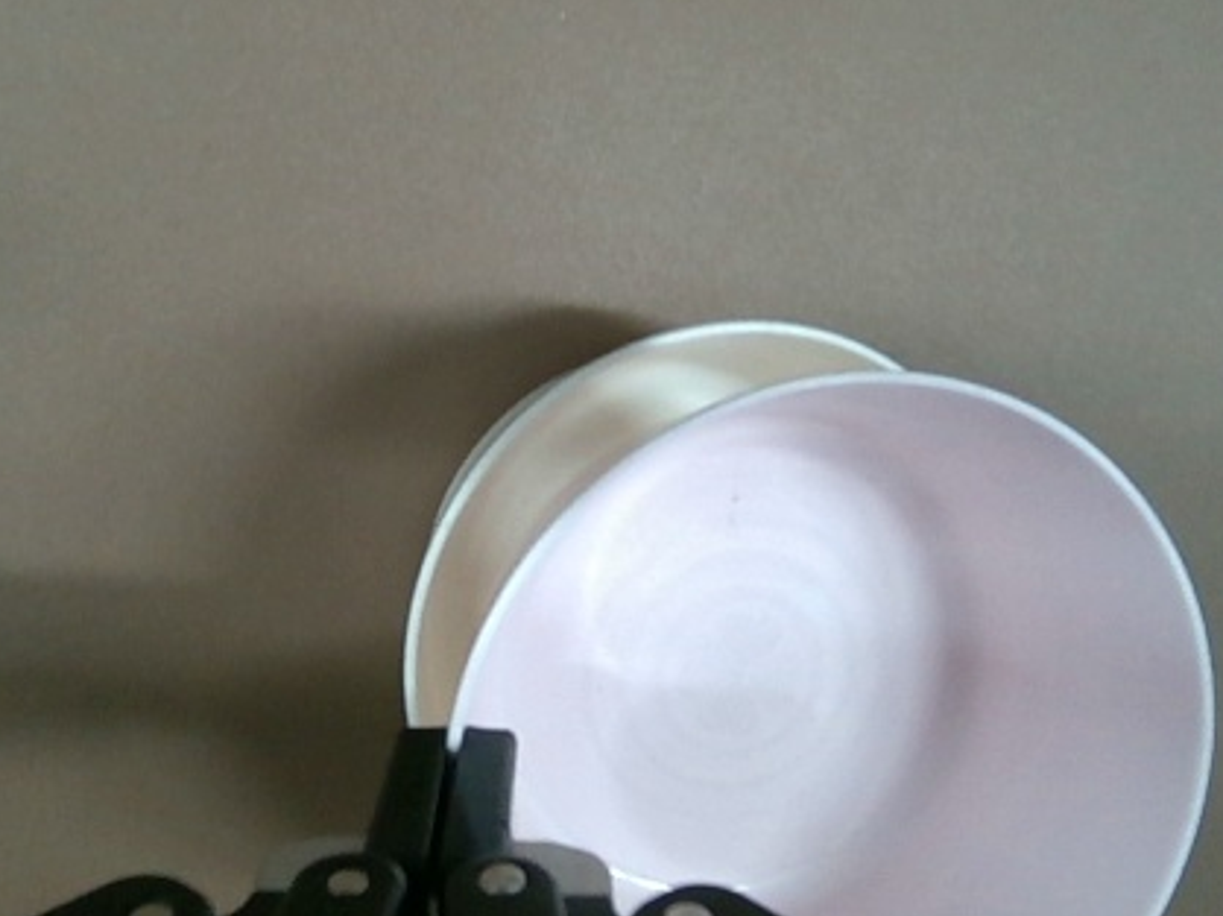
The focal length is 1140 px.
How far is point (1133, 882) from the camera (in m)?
0.17
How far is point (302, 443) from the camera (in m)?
0.22
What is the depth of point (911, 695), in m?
0.20
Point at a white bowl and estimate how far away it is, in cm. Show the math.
Position in the image: (595, 414)
Edges: (407, 621), (786, 323)
Apparent span = sqrt((786 - 407)^2 + (621 - 323)^2) = 482 px
True span ≈ 9.6 cm
Depth = focal length * true span / apparent span = 1140 * 9.6 / 482 = 22.7 cm
